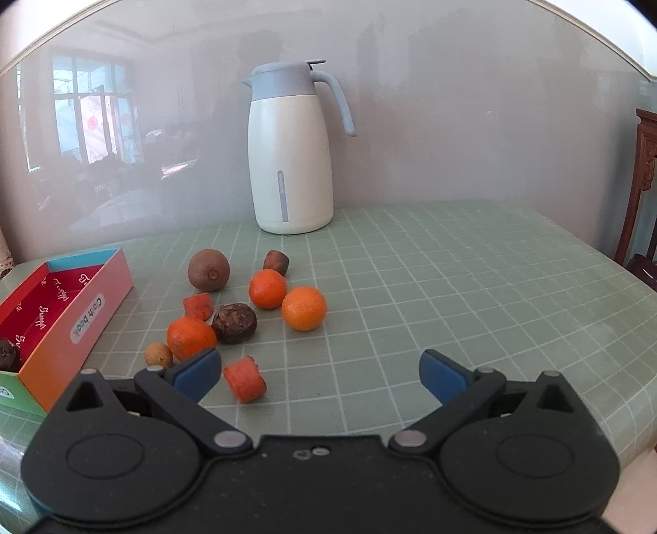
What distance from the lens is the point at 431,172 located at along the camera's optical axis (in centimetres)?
54.7

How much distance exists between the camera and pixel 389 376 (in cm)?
21.6

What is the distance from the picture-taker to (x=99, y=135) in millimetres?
435

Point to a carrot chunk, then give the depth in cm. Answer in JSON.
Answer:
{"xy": [244, 378], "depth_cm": 19.1}

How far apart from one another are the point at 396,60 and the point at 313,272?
421mm

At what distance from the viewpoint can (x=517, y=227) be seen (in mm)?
444

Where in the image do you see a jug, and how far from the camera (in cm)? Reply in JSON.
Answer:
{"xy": [291, 164], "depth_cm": 40.3}

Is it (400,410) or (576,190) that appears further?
(576,190)

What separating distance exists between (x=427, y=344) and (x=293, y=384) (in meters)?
0.114

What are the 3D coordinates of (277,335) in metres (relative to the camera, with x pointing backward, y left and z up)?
(-0.265, 0.040, -0.050)

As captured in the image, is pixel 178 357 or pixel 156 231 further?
pixel 156 231

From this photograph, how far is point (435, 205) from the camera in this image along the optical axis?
54.5 cm

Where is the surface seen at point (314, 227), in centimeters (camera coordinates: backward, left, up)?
(-45.6, 1.2, 7.7)

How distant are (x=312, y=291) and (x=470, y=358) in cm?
14.4

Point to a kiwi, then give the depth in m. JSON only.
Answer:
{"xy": [208, 269], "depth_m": 0.310}

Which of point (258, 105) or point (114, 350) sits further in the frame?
point (258, 105)

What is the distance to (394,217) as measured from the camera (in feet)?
1.598

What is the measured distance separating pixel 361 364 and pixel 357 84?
0.468 meters

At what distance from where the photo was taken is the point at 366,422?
18.3 centimetres

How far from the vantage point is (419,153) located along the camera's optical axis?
527 millimetres

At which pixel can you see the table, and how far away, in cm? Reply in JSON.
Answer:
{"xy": [451, 287], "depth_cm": 31.0}
